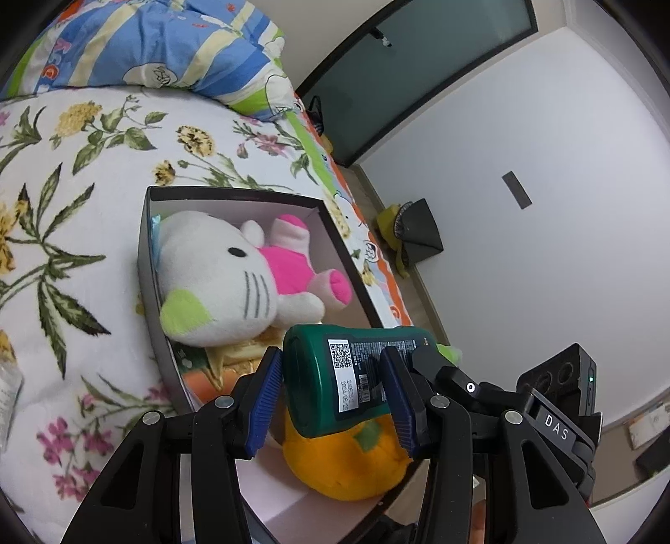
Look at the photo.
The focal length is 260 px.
dist point (481, 377) to point (209, 117), in m? Tell me briefly.
=> 2.06 m
dist point (243, 182) to point (368, 130), in m? Tell me briefly.
=> 1.62 m
dist point (392, 398) to point (405, 239), in m? Tell me briefly.
=> 1.52 m
So how far away from us is point (209, 117) in this picture, in m? Tell me briefly.
=> Somewhere near 0.39 m.
Is point (243, 182) or point (414, 221) the nearer one? Tell me briefly.
=> Should be point (243, 182).
how far away is point (368, 130) from the camera in this shot
Give it in m. Tell me briefly.
=> I'd estimate 1.62 m.
What's the z-distance of point (405, 239) from the camera, in m? Tell me briefly.
=> About 1.51 m.
Say whether point (392, 398) sits closer to the lens than point (481, 377) does.
=> Yes
